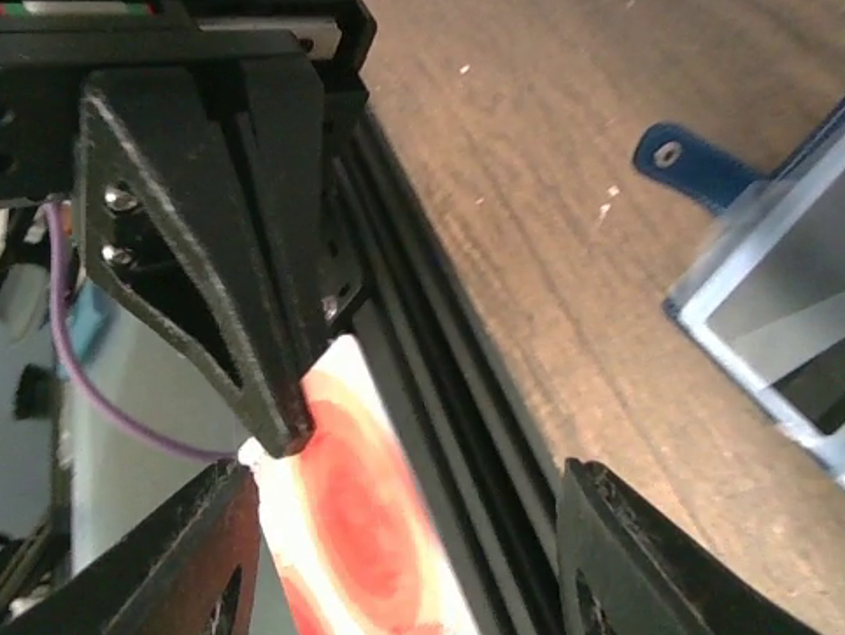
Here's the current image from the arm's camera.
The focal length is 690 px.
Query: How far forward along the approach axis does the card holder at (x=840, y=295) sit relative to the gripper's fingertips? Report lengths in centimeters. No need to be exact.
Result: 12 centimeters.
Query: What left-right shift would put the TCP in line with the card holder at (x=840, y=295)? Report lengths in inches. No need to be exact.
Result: Right by 5 inches.
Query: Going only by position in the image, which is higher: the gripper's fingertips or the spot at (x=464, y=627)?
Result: The gripper's fingertips.
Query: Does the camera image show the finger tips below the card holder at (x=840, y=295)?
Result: Yes.
